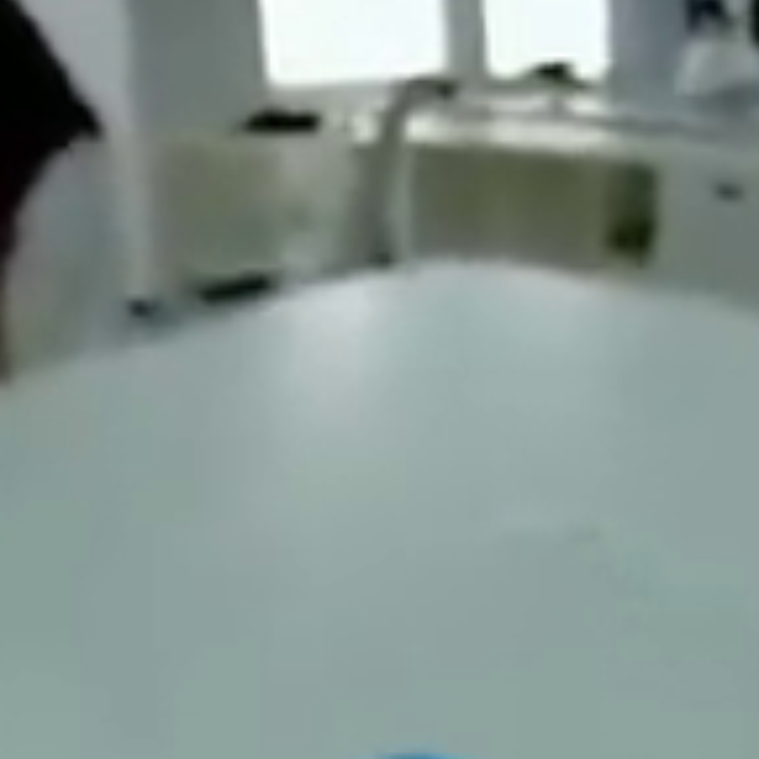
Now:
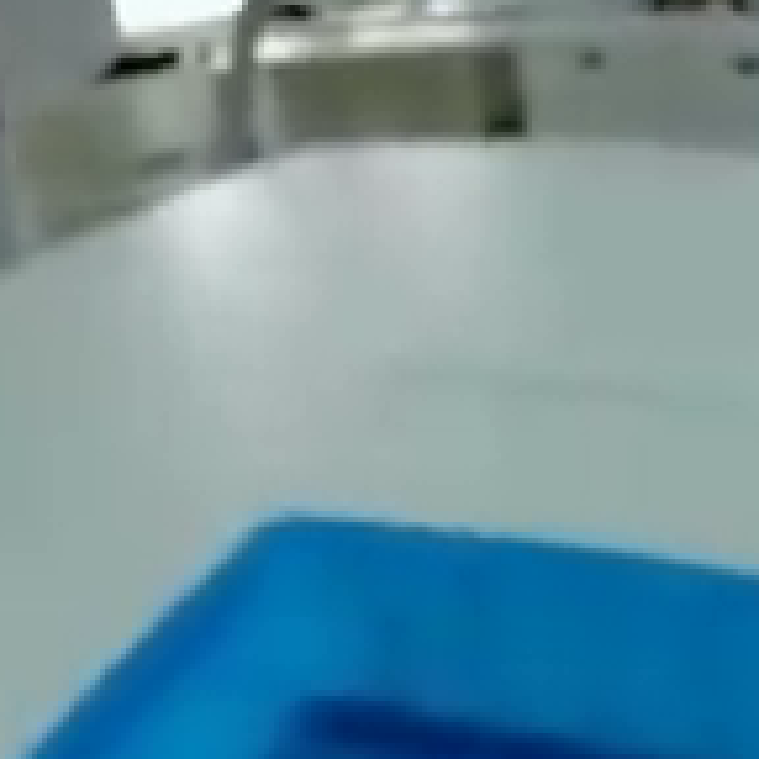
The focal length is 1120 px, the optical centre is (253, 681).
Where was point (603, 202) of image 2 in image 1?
[735, 378]
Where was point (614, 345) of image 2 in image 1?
[734, 556]
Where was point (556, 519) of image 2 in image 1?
[659, 756]
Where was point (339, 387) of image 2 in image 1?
[460, 559]
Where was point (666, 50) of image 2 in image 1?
out of view
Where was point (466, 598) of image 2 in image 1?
out of view
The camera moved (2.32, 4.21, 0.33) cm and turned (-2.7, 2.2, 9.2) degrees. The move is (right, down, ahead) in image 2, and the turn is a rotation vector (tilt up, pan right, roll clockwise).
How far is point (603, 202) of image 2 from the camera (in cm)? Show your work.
Same point in image 1: (735, 378)
Lens distortion: too large to triangulate
Depth ≈ 72.0 cm
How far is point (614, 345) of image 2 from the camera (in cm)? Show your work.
Same point in image 1: (734, 556)
Lens distortion: too large to triangulate
Depth ≈ 48.9 cm
